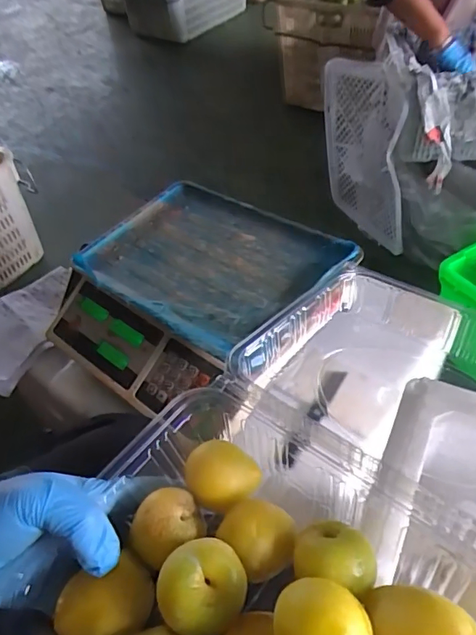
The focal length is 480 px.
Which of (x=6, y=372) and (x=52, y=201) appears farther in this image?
(x=52, y=201)

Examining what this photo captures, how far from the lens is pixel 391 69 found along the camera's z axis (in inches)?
39.93

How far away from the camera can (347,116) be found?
3.802 ft

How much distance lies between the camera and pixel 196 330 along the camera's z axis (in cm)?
58.4

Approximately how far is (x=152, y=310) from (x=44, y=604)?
0.385 meters

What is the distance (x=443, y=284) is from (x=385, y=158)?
360 mm

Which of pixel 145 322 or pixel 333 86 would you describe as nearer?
pixel 145 322

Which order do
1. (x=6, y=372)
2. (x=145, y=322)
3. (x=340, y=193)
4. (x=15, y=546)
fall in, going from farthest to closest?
(x=340, y=193) → (x=6, y=372) → (x=145, y=322) → (x=15, y=546)

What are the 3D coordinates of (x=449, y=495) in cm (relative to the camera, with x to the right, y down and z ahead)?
(16.6, 13.9, 37.8)

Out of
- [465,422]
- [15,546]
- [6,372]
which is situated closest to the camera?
[15,546]

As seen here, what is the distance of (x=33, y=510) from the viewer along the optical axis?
0.808 ft

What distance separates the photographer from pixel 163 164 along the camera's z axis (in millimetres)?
1655

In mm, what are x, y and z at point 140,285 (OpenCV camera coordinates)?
(-132, -44, 658)

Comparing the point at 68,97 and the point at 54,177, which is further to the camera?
the point at 68,97

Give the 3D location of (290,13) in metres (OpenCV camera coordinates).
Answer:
(0.179, -1.047, 1.660)

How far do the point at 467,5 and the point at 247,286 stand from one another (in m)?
0.925

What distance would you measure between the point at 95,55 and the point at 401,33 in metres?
1.938

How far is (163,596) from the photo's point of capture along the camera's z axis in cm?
23.6

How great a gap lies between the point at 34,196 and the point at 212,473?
5.420ft

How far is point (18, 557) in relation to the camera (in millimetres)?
256

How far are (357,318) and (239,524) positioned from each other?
0.440 m

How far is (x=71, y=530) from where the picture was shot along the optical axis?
247 millimetres

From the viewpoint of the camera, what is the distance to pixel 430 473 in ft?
1.256
